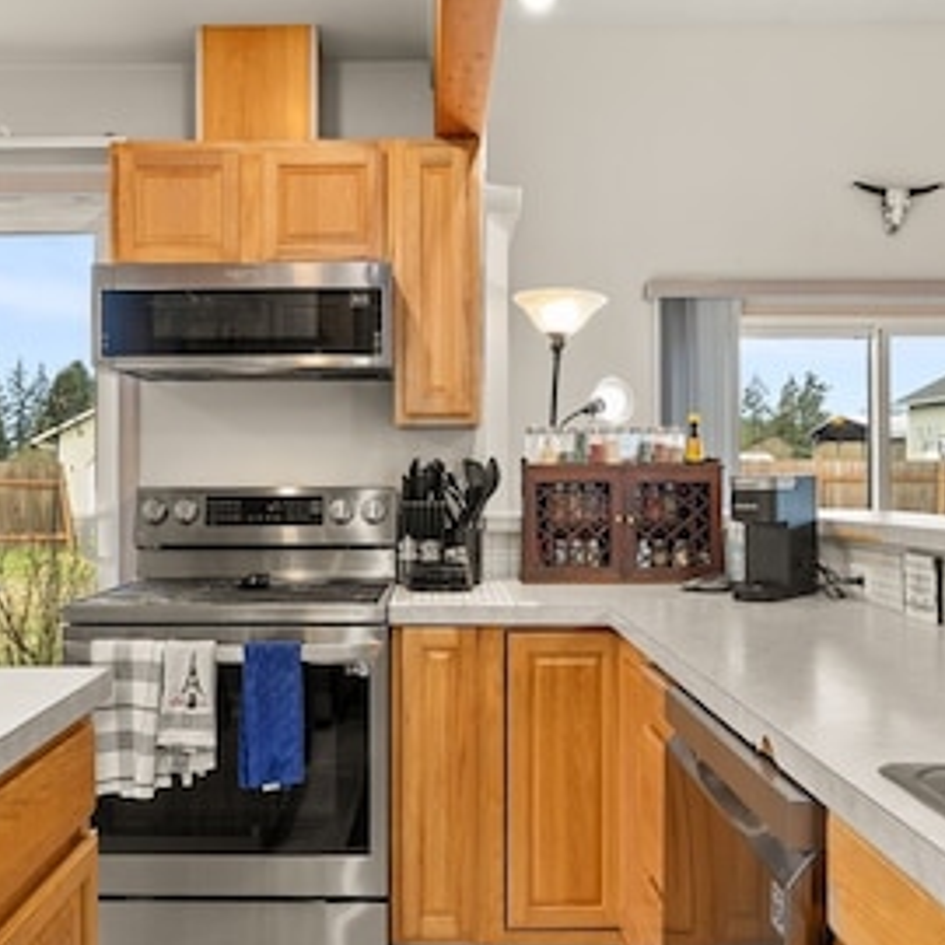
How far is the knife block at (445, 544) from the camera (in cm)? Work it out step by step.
Edges: (439, 498), (439, 591)
Real size ≈ 24.9 cm
Size in pixels = 591 - 498 = 93 px
Focal length ≈ 1100 px
Distance = focal length · real size / size in pixels = 1100 · 24.9 / 93 = 294.5 cm
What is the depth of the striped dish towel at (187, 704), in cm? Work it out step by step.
Edges: (187, 640), (187, 785)
Real size ≈ 33.2 cm
Size in pixels = 785 - 640 = 145 px
Distance = focal length · real size / size in pixels = 1100 · 33.2 / 145 = 251.9 cm
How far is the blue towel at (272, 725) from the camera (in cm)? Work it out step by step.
Edges: (272, 640), (272, 792)
Real size ≈ 34.7 cm
Size in pixels = 792 - 640 = 152 px
Distance = focal length · real size / size in pixels = 1100 · 34.7 / 152 = 251.1 cm
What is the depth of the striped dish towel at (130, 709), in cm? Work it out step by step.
Edges: (126, 639), (126, 797)
Real size ≈ 36.1 cm
Size in pixels = 797 - 639 = 158 px
Distance = focal length · real size / size in pixels = 1100 · 36.1 / 158 = 251.3 cm
